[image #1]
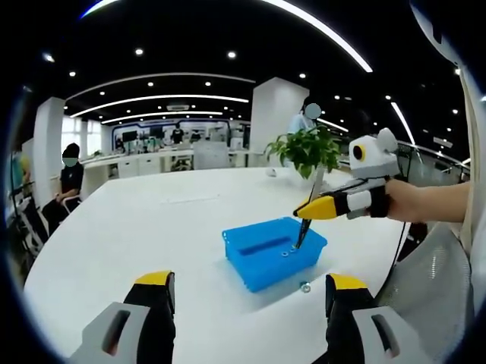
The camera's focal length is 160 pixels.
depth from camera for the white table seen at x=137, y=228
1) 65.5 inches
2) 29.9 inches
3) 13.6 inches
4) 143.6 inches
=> 3
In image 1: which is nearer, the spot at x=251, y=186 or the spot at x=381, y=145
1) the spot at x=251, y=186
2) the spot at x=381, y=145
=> 2
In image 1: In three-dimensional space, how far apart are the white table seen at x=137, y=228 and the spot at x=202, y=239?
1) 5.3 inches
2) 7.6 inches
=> 2
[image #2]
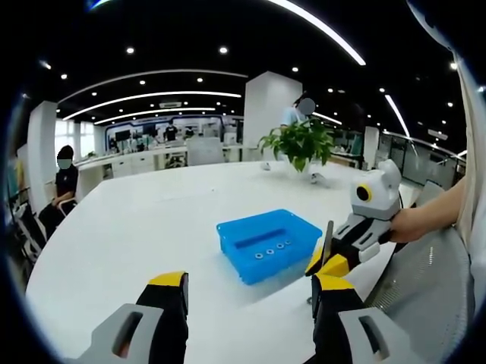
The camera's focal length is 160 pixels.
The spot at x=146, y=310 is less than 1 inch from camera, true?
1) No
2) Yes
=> 1
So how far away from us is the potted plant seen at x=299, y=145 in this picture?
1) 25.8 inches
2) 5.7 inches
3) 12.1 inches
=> 1
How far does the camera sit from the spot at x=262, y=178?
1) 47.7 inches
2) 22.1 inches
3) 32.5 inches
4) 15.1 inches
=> 3
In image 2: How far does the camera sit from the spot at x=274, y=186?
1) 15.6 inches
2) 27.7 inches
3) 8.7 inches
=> 2
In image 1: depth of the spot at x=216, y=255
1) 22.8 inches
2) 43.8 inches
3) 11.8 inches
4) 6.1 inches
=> 3
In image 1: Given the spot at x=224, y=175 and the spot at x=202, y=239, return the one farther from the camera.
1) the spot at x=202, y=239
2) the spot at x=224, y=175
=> 2
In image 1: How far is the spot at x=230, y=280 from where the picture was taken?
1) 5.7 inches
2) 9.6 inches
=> 2
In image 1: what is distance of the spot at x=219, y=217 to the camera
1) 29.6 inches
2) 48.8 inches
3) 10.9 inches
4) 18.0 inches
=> 4
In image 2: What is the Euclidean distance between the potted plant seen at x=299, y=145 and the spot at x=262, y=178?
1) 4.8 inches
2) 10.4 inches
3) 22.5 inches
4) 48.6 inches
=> 2
